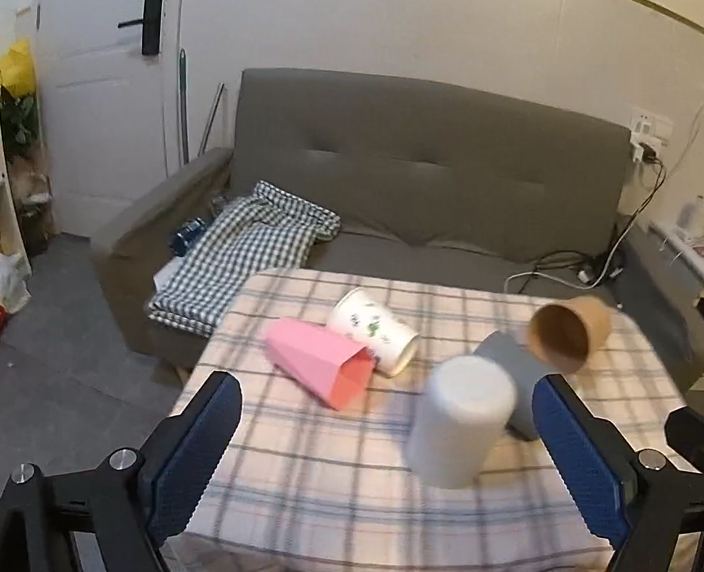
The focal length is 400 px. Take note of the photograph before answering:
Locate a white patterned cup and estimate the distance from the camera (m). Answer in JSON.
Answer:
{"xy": [378, 330], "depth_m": 0.390}

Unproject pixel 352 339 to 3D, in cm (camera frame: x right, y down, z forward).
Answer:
(0.1, 5.3, 39.6)

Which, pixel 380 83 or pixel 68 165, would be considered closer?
pixel 380 83

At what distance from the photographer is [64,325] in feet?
3.71

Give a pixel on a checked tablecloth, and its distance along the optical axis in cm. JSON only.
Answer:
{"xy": [336, 472], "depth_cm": 30.9}

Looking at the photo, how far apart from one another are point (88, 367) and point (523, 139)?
1.41 m

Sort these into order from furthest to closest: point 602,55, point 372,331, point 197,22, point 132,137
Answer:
point 132,137 → point 197,22 → point 602,55 → point 372,331

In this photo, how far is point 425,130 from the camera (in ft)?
3.23

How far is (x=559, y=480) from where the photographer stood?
299mm

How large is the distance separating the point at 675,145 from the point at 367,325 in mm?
1248

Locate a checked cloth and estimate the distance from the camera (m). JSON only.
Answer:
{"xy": [246, 252], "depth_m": 0.895}

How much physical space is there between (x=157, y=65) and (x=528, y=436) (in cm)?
147.4

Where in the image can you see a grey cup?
[520,379]

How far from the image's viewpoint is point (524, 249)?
1.05 meters

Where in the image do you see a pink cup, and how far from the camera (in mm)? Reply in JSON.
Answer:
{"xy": [320, 359], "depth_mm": 350}

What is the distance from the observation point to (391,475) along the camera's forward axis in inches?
12.21

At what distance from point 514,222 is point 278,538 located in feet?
3.25

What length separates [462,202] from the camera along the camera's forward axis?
3.395 feet

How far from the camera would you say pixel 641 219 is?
3.536 ft

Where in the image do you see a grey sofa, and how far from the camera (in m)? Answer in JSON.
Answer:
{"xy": [433, 162], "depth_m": 1.010}

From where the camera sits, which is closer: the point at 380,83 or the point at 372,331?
the point at 372,331

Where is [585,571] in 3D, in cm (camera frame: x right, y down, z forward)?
(17.4, 22.8, 20.9)

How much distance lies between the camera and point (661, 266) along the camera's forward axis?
2.644 feet
